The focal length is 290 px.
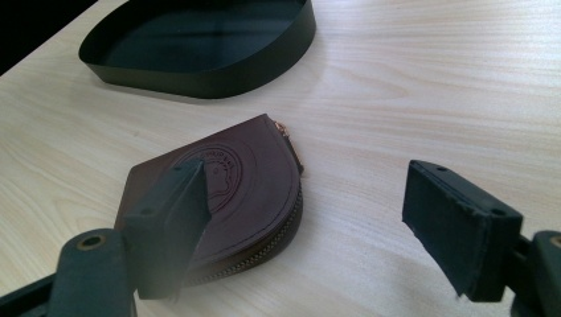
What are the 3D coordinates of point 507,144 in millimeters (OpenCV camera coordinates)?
(121, -7, 151)

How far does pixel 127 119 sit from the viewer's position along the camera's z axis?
272 millimetres

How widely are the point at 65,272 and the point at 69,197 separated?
221 mm

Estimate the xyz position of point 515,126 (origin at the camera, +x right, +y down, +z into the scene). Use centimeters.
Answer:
(12.9, -1.8, 15.6)

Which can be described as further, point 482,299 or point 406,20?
point 406,20

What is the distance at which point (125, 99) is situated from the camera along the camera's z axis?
0.29 meters

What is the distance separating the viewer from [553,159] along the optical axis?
0.462ft

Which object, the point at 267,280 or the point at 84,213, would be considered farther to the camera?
the point at 84,213

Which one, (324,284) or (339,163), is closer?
(324,284)

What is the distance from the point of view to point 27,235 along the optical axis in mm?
220

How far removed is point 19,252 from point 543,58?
0.38m

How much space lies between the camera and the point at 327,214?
0.522 feet

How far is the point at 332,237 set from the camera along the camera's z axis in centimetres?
15.1

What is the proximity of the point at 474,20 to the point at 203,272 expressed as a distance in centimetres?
25.0

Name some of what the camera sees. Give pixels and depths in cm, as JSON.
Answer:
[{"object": "brown pouch", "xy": [230, 192], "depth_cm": 15.3}]

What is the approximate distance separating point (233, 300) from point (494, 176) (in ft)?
0.48

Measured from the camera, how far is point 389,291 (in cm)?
12.9

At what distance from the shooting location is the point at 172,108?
0.853ft
